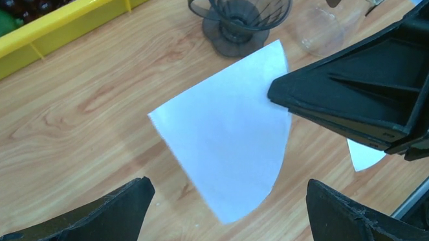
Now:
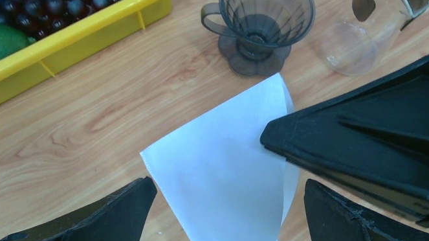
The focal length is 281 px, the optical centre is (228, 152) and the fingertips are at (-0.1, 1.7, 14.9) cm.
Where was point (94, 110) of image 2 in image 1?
[85, 91]
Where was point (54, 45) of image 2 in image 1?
[45, 27]
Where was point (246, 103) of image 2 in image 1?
[251, 66]
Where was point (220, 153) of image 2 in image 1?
[228, 108]
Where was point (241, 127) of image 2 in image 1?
[248, 86]
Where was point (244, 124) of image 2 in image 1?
[250, 83]
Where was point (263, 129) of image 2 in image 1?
[269, 86]
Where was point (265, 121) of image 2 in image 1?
[270, 79]
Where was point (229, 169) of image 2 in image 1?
[236, 121]
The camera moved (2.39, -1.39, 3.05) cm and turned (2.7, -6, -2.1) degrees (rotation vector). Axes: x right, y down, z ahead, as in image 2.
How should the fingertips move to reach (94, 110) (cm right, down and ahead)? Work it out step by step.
Same point in image 1: (85, 91)
Lens distortion: small
With the camera's turn undone = (85, 91) rotated by (-2.7, 6, 2.1) degrees = (123, 103)
Parallax in x = 123 - 94 = 29 px
Pixels from centre = 123 - 228 = -105 px
Depth = (focal length * move right - pixels from centre * move ahead) / parallax = (281 * 2.39 - (-105) * 3.05) / 29 = (671.59 - (-320.25)) / 29 = 991.84 / 29 = 34.2 cm
Right of the camera: about -16.5 cm
Down from the camera: about -5.1 cm
From the fingertips = (right, down, depth) - fingertips = (-16.5, -5.1, 34.2) - (-0.1, 1.7, 14.9) = (-16.4, -6.8, 19.3) cm
Would closing now pinch that exact spot? no
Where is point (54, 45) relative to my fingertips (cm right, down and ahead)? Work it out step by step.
Same point in image 1: (45, 27)
Lens distortion: small
With the camera's turn undone = (45, 27) rotated by (-2.7, 6, 2.1) degrees = (91, 44)
Parallax in x = 91 - 54 = 37 px
Pixels from centre = 91 - 228 = -137 px
Depth = (focal length * move right - pixels from centre * move ahead) / parallax = (281 * 2.39 - (-137) * 3.05) / 37 = (671.59 - (-417.85)) / 37 = 1089.44 / 37 = 29.4 cm
Right of the camera: about -18.4 cm
Down from the camera: about -11.4 cm
From the fingertips = (right, down, depth) - fingertips = (-18.4, -11.4, 29.4) - (-0.1, 1.7, 14.9) = (-18.3, -13.1, 14.5) cm
Would closing now pinch that exact spot? no
